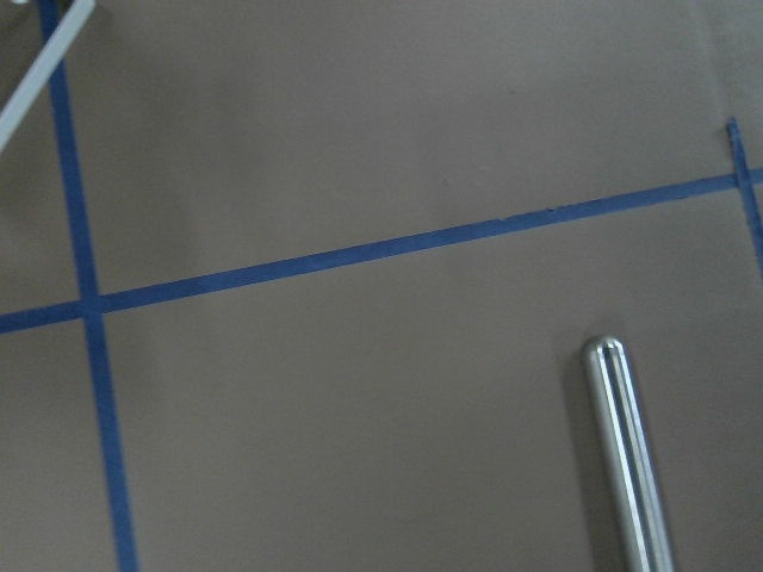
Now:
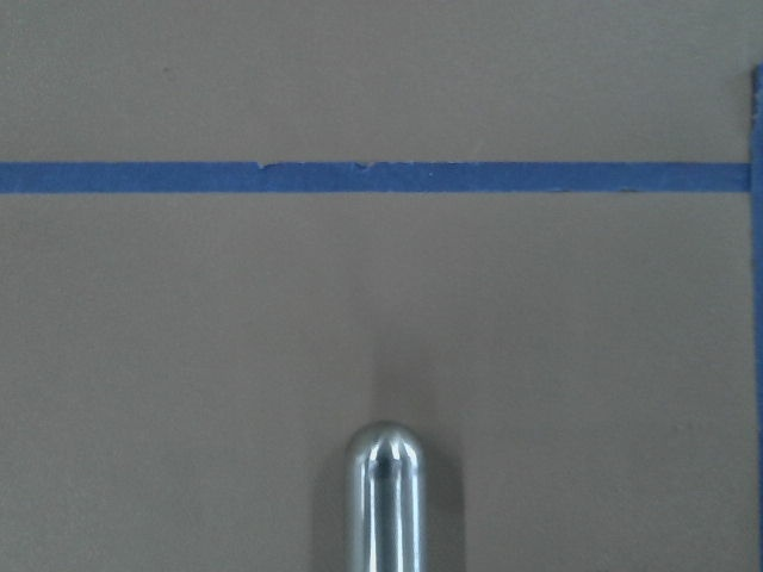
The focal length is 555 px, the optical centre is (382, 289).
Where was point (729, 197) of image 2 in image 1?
[729, 191]
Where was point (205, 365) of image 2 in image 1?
[497, 328]
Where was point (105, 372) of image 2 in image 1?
[447, 342]
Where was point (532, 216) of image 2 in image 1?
[639, 219]
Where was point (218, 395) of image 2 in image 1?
[507, 343]
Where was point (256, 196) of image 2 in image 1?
[503, 235]
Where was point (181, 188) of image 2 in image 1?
[465, 238]
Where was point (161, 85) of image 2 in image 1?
[443, 187]
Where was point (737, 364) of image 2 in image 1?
[754, 275]
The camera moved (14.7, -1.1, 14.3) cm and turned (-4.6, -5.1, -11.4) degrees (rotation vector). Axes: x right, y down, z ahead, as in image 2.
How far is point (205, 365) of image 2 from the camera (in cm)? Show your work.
Match in image 1: (497, 328)
Lens distortion: small
Corrected for the turn = (497, 328) rotated by (4.6, 5.1, 11.4) degrees = (543, 311)
Shift in x = 543 - 205 = 338 px
Pixels from centre = 543 - 382 = 161 px
Depth = (focal length * move right - pixels from centre * move ahead) / shift = (555 * 14.7 - 161 * 14.3) / 338 = (8158.5 - 2302.3) / 338 = 5856.2 / 338 = 17.3 cm
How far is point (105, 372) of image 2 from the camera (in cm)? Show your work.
Match in image 1: (447, 342)
Lens distortion: small
Corrected for the turn = (447, 342) rotated by (4.6, 5.1, 11.4) degrees = (489, 315)
Shift in x = 489 - 105 = 384 px
Pixels from centre = 489 - 382 = 107 px
Depth = (focal length * move right - pixels from centre * move ahead) / shift = (555 * 14.7 - 107 * 14.3) / 384 = (8158.5 - 1530.1) / 384 = 6628.4 / 384 = 17.3 cm
